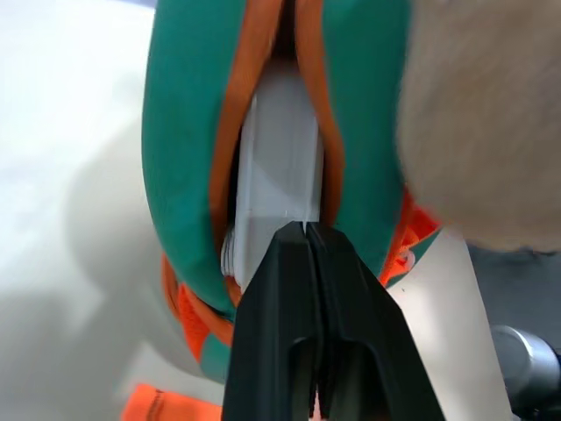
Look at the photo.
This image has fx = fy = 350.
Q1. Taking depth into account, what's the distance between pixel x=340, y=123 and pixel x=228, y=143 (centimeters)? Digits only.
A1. 3.0

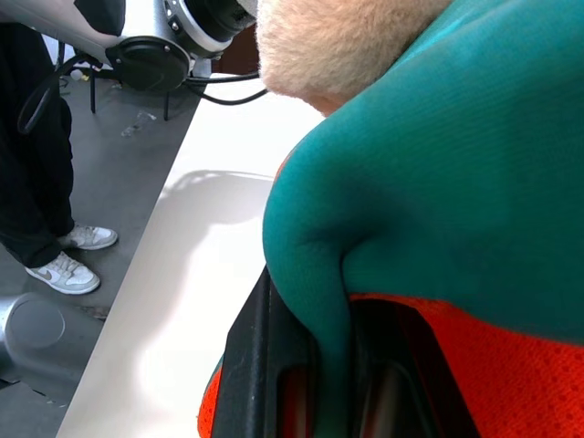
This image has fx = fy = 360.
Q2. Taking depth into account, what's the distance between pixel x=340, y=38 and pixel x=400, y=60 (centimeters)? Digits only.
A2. 1.5

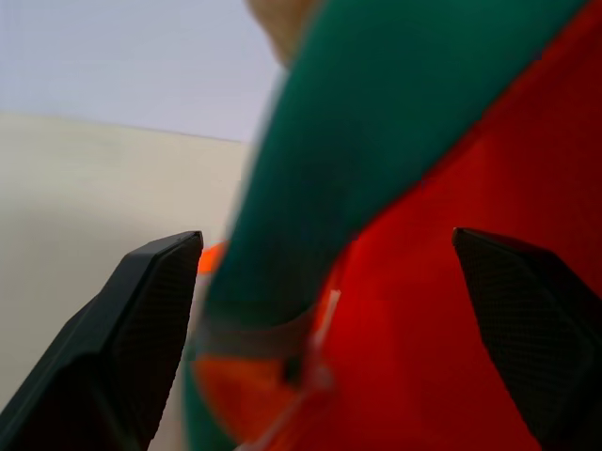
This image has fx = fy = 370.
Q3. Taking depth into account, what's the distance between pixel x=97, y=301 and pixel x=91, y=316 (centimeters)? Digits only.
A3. 0.4

